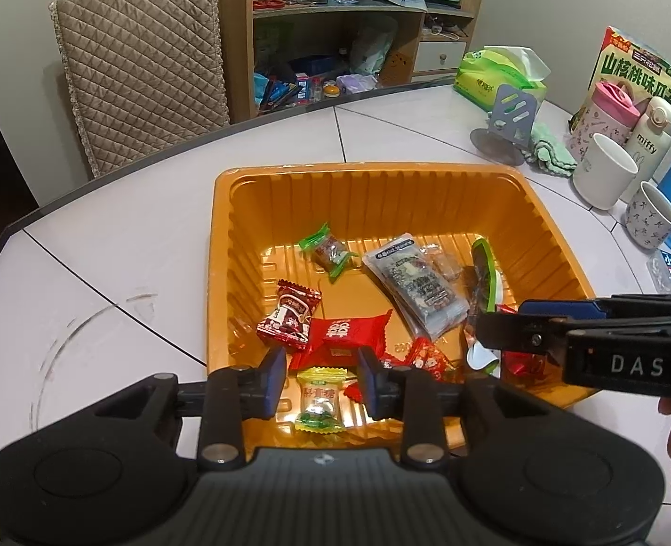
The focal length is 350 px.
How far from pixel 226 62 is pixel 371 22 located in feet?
1.860

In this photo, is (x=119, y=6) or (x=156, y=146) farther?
(x=156, y=146)

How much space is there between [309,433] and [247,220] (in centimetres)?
16.4

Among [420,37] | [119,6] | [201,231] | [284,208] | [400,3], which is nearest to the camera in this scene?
[284,208]

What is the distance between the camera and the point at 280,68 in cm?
103.3

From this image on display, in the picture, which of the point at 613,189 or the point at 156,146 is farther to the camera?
the point at 156,146

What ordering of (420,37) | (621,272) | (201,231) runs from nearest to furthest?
(201,231)
(621,272)
(420,37)

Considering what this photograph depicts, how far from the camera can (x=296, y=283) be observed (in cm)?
28.0

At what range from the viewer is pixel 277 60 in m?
1.074

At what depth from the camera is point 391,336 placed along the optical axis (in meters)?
0.259

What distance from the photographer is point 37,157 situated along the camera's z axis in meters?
0.827

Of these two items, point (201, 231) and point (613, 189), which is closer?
point (201, 231)

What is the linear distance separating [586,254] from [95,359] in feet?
1.684

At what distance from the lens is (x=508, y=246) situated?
0.999 ft

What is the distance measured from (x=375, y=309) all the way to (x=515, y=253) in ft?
0.477

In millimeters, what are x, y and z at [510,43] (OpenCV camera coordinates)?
(646, -828, 956)

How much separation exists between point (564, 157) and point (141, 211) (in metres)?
0.567

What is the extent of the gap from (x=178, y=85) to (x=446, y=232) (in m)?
0.844

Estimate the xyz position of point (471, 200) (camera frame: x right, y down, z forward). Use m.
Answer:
(0.128, -0.067, 0.306)

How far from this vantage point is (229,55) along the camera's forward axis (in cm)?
77.9

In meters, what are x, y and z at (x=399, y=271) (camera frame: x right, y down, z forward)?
(0.049, -0.001, 0.268)

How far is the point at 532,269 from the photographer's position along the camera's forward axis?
275 millimetres

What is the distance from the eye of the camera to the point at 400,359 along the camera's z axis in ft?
0.815
